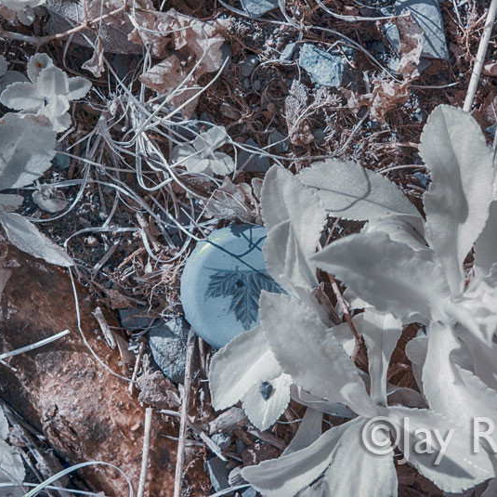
[INFO] the small plant sprout at pixel <45, 92> physical width: 1 inch
[INFO] depth of the flat gray stone at pixel <170, 347>: 13 inches
[INFO] viewer distance to the broad fuzzy leaf at pixel <455, 187>: 11 inches
[INFO] length estimate for the broad fuzzy leaf at pixel <455, 187>: 2 inches
